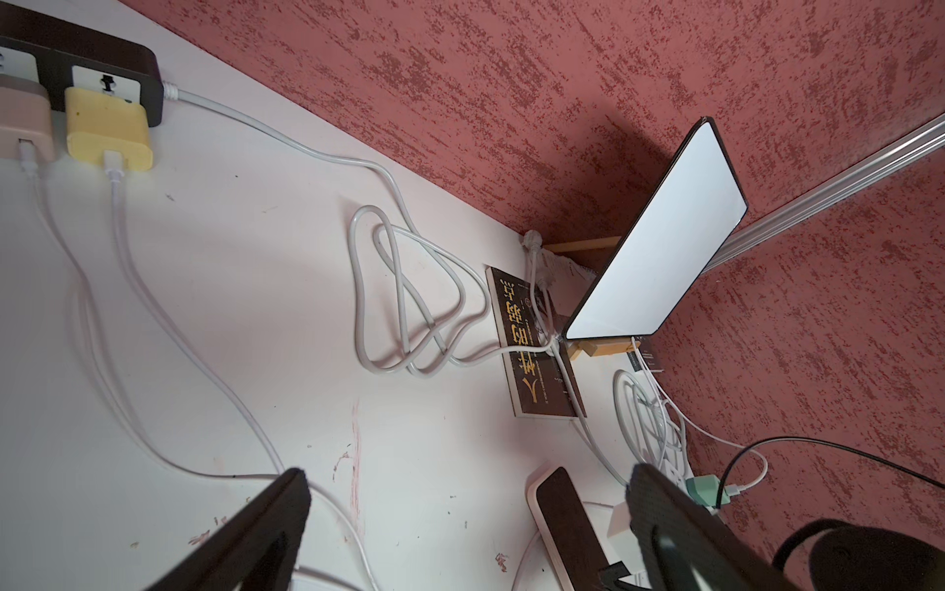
alignment move for the yellow charger at 106,121? Roughly is fine. Left: 26 cm and up: 8 cm.
the book at 533,372 less than 20 cm from the end effector fingertips
Answer yes or no. No.
find the forward offset of the yellow charger at 106,121 from the fingertips along the gripper's pointing direction
Roughly is fine. Approximately 20 cm.
